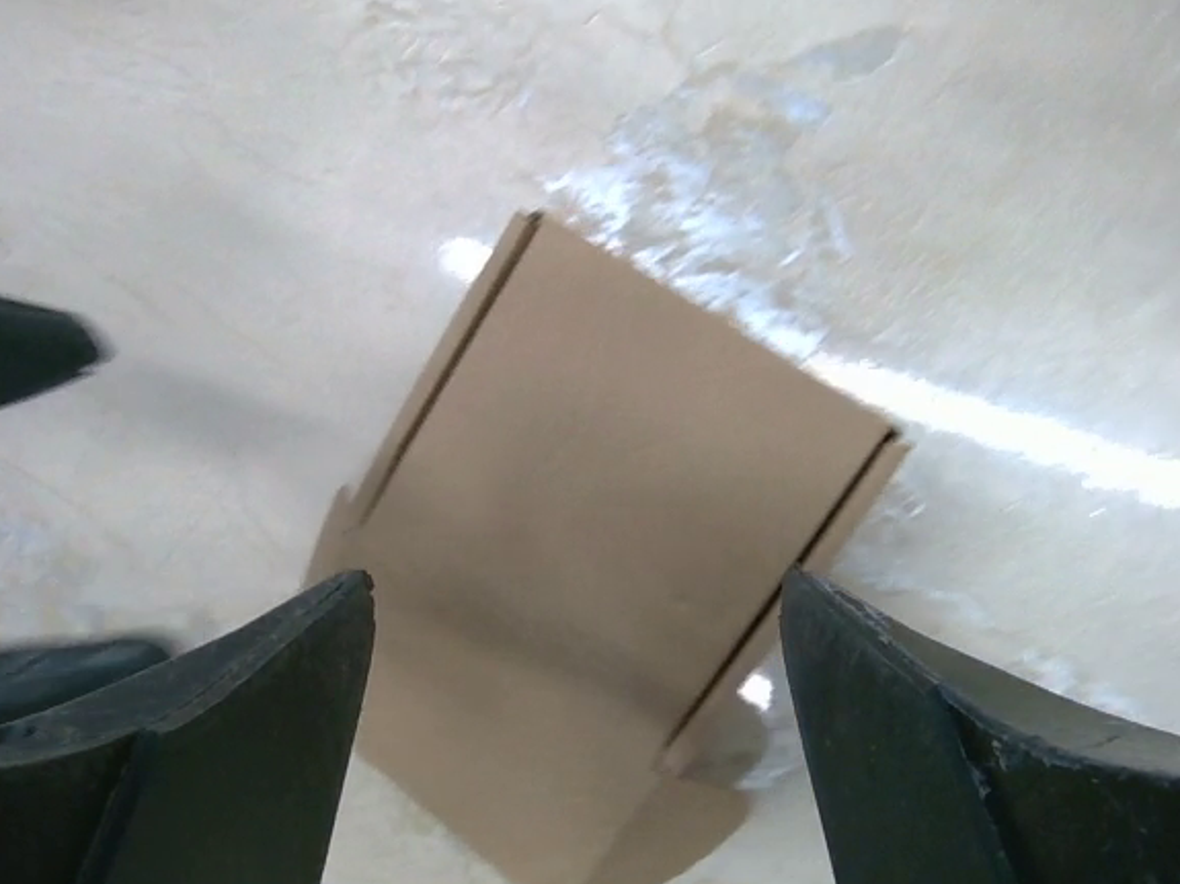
estimated width of the box at 598,485: 11.3 centimeters.
